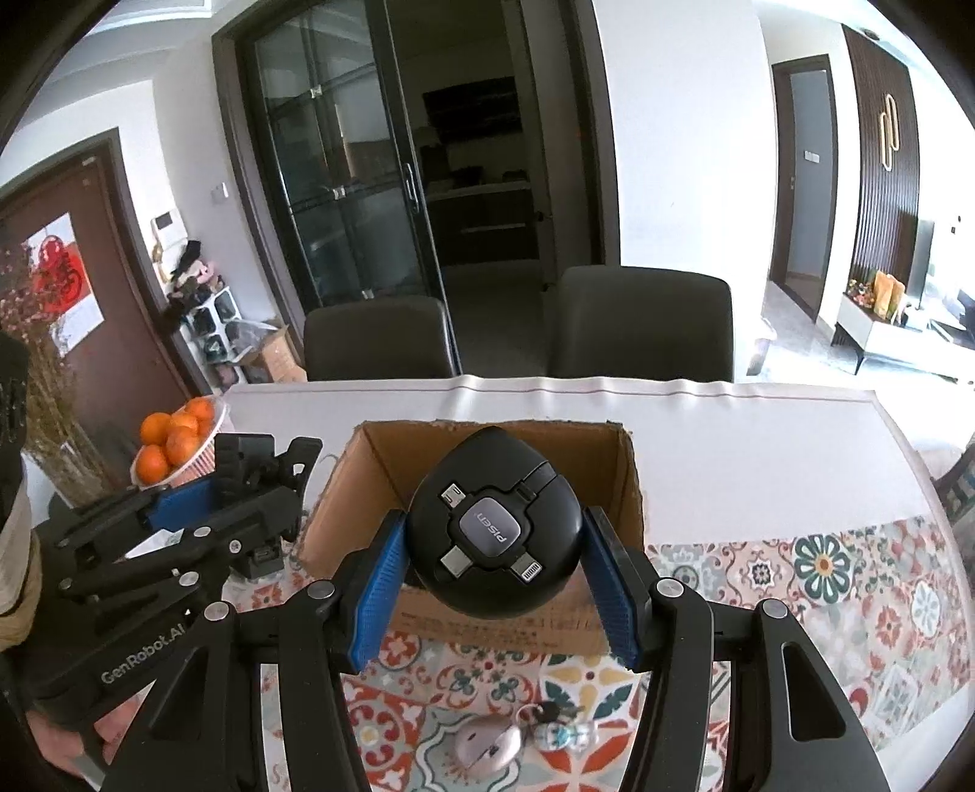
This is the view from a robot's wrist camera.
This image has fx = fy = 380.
Find the true width of the round black charger. (in inches) Return JSON.
Answer: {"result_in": 2.0}
Tell me how far into the scene the table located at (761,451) sits, measured from the camera. (in inches) Return JSON.
Answer: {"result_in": 16.3}
Could you figure out which of the round black charger and the keychain is farther away? Return JSON.
Answer: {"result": "keychain"}
